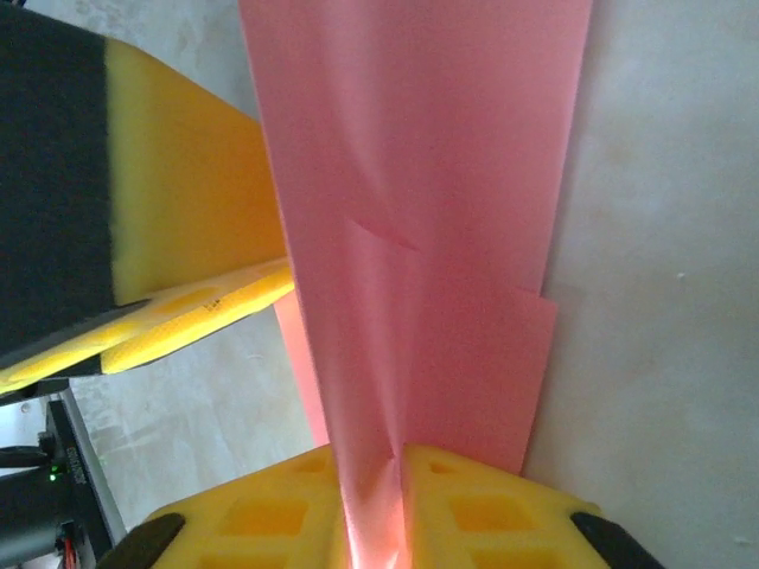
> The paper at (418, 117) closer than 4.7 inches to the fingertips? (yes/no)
Yes
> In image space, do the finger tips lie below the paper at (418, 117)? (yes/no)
Yes
